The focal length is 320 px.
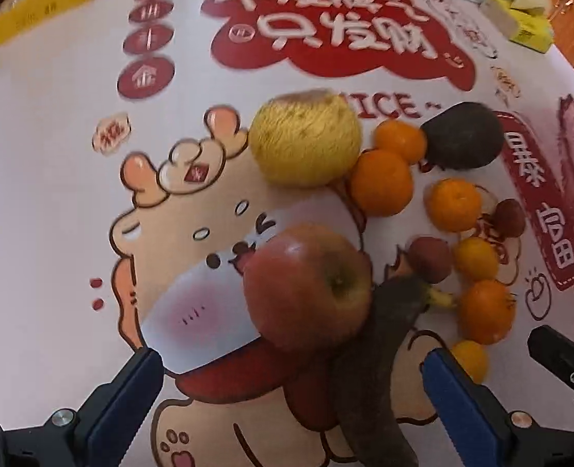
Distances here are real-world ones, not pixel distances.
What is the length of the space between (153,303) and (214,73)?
0.198 m

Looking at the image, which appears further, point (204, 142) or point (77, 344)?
point (204, 142)

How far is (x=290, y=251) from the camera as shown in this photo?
14.6cm

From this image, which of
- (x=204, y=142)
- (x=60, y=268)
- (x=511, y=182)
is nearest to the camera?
(x=60, y=268)

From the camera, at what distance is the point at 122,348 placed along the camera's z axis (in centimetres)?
16.8

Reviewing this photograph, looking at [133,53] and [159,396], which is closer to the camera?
[159,396]

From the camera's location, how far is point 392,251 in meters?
0.211

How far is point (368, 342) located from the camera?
0.161 m

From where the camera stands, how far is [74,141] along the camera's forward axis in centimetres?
21.4

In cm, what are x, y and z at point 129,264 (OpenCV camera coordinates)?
(-10.2, 1.8, 18.7)

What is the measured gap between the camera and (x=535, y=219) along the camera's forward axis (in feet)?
0.799

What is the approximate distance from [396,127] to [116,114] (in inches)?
8.73

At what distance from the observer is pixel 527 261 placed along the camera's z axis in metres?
0.226

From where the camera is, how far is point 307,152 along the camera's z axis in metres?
0.174

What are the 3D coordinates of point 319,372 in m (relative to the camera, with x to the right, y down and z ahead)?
(0.020, 0.084, 0.178)

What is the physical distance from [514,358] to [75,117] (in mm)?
427

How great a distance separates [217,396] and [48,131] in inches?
10.33

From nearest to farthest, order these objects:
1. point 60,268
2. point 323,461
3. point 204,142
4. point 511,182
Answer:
point 323,461 < point 60,268 < point 204,142 < point 511,182

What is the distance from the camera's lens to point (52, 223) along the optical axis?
189 millimetres

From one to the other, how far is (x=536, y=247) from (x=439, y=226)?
12.2 centimetres

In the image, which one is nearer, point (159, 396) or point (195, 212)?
point (159, 396)

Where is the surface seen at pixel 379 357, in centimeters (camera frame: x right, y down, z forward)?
(5.0, 6.6, 15.7)

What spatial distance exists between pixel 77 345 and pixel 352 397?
17.4 centimetres
